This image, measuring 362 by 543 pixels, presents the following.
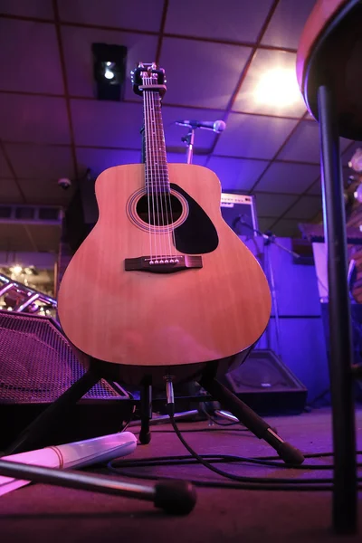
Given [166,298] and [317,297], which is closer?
[166,298]

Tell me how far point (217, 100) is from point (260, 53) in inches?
19.0

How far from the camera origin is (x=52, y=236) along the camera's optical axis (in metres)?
5.04

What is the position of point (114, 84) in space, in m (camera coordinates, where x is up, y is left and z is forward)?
(1.37, 0.49, 2.70)

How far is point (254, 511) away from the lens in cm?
48

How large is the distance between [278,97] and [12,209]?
10.6 feet

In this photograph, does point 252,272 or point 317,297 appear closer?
point 252,272

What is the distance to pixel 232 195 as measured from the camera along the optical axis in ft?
11.9

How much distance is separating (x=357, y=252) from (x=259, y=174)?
132cm

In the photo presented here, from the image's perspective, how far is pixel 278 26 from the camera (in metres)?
2.40

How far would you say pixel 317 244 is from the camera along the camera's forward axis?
3123 millimetres

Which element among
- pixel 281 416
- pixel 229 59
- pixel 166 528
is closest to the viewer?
pixel 166 528

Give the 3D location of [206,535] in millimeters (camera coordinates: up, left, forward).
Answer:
(-297, -29, 414)

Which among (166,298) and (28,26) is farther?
(28,26)

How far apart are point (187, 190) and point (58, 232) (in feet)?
13.9

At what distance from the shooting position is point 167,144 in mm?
3447

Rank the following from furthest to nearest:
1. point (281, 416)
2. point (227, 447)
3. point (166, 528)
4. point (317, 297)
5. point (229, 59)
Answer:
point (317, 297), point (229, 59), point (281, 416), point (227, 447), point (166, 528)

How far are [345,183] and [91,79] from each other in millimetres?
2880

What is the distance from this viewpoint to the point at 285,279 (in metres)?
3.28

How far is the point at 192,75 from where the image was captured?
2738mm

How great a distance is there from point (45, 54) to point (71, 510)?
282 centimetres

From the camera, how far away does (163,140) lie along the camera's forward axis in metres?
1.08

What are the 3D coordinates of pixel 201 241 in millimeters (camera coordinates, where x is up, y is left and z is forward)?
(69, -46, 838)
